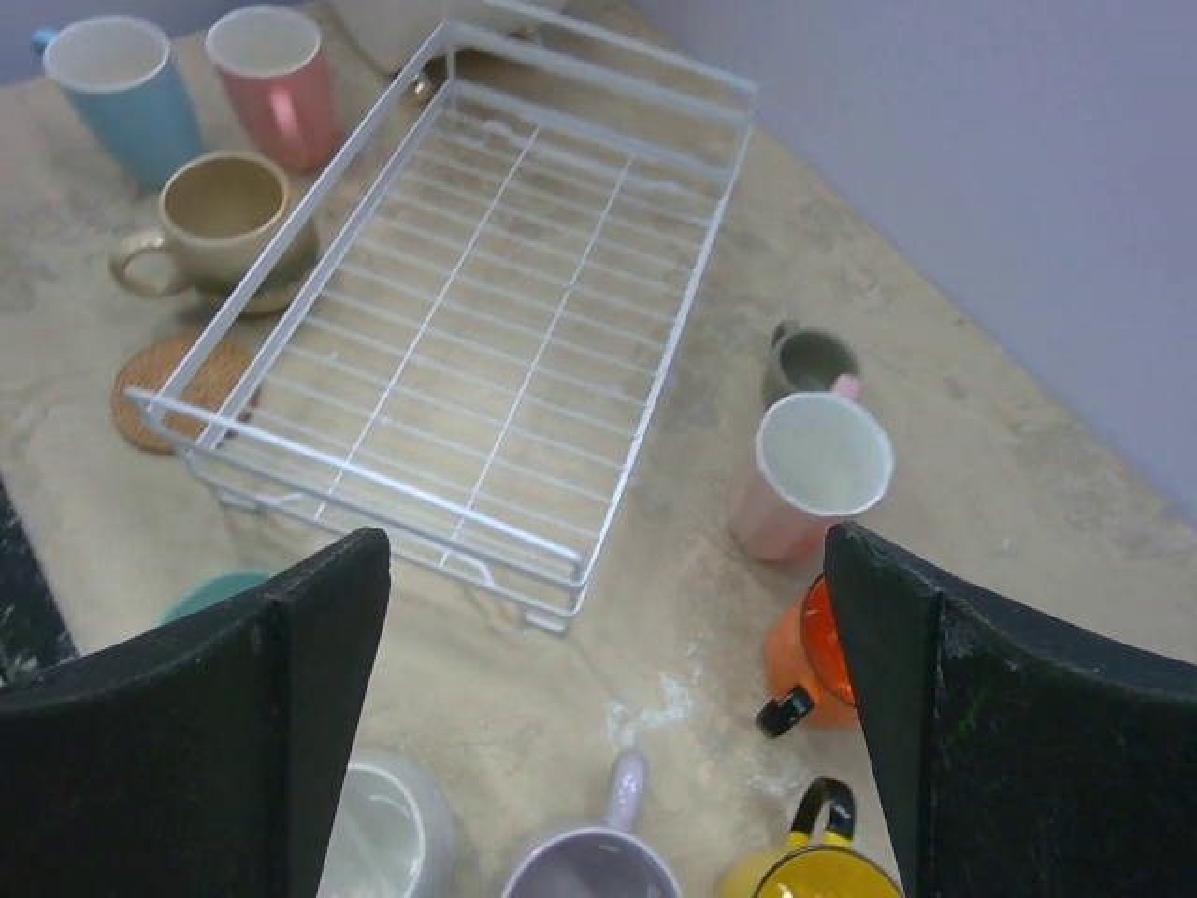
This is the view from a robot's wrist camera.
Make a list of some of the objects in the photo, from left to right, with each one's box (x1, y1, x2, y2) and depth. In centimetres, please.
blue mug: [32, 15, 204, 189]; 56.6 cm
round cork coaster: [110, 333, 258, 453]; 53.6 cm
yellow mug: [110, 152, 320, 314]; 54.0 cm
white wire rack: [129, 0, 754, 632]; 56.2 cm
pink mug: [206, 6, 339, 172]; 59.7 cm
white mug: [318, 750, 456, 898]; 41.5 cm
purple mug: [501, 750, 683, 898]; 39.7 cm
pink mug: [729, 374, 894, 561]; 47.5 cm
orange mug: [756, 574, 857, 737]; 40.6 cm

